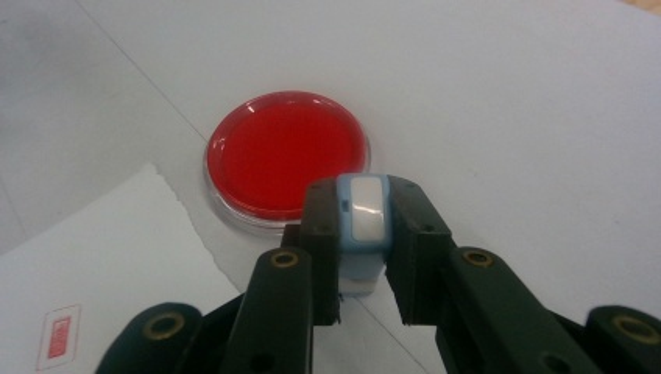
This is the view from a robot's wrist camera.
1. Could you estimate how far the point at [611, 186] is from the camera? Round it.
17 cm
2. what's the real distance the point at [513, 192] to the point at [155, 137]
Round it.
19 cm
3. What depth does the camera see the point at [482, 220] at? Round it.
16 cm
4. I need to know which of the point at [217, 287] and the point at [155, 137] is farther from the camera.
the point at [155, 137]
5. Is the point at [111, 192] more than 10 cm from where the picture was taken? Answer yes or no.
yes
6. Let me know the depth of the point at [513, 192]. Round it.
16 cm
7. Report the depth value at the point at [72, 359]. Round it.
13 cm
